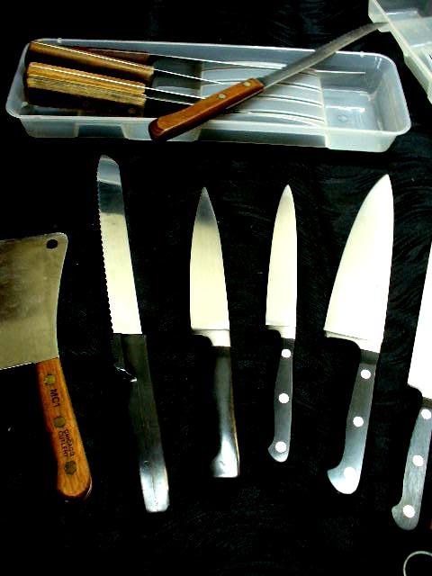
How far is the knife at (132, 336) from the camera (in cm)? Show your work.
Opposite edges: (101, 156), (155, 511)
Actual size across the line of sight ≈ 29.4 cm
Size in pixels = √((155 − 101)² + (511 − 156)²) = 359 px
Focal length ≈ 610 px
Depth = focal length × actual size / size in pixels = 610 × 29.4 / 359 = 50.0 cm
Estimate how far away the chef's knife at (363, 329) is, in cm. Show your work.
Opposite edges: (379, 179), (339, 493)
Actual size across the line of sight ≈ 26.4 cm
Size in pixels = √((379 − 339)² + (493 − 179)²) = 317 px
Depth = focal length × actual size / size in pixels = 610 × 26.4 / 317 = 50.8 cm
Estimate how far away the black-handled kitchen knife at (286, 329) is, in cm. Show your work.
Opposite edges: (286, 185), (274, 460)
Actual size across the line of sight ≈ 22.9 cm
Size in pixels = √((286 − 274)² + (460 − 185)²) = 275 px
Depth = focal length × actual size / size in pixels = 610 × 22.9 / 275 = 50.8 cm
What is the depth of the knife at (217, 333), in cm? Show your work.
Opposite edges: (201, 194), (221, 478)
Actual size across the line of sight ≈ 23.3 cm
Size in pixels = √((221 − 201)² + (478 − 194)²) = 285 px
Depth = focal length × actual size / size in pixels = 610 × 23.3 / 285 = 49.9 cm
